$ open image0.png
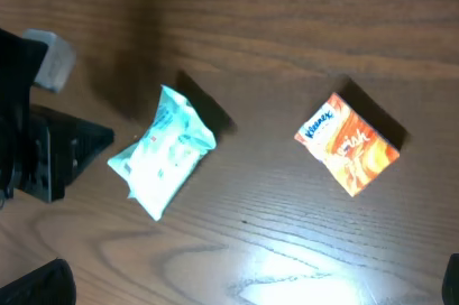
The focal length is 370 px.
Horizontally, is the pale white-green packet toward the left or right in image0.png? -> left
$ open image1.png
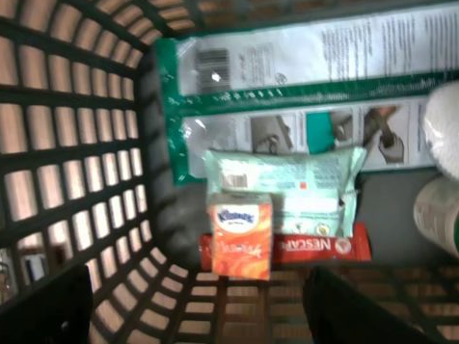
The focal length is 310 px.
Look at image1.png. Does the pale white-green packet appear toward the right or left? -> right
